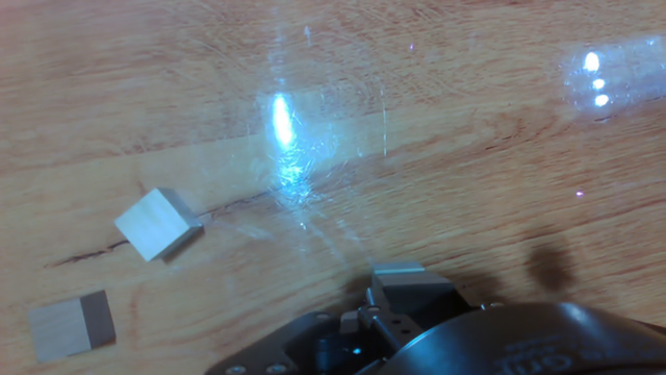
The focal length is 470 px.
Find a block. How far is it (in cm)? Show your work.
Location: (158, 224)
Edges: (140, 201), (176, 246)
Apparent span = √((176 − 140)² + (246 − 201)²) = 58 px
Physical span ≈ 3.2 cm
Distance = focal length × physical span / apparent span = 470 × 3.2 / 58 = 25.9 cm
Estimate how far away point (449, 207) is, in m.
0.298
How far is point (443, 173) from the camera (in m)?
0.298
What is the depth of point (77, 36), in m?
0.293
